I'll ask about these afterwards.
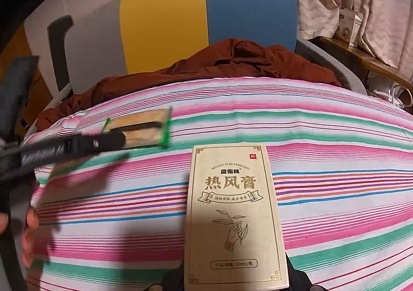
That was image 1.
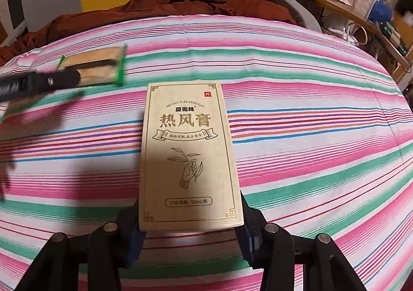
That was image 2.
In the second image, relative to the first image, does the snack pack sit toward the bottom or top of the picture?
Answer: Top.
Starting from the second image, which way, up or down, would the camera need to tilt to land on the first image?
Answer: Up.
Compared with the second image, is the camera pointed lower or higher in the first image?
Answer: Higher.
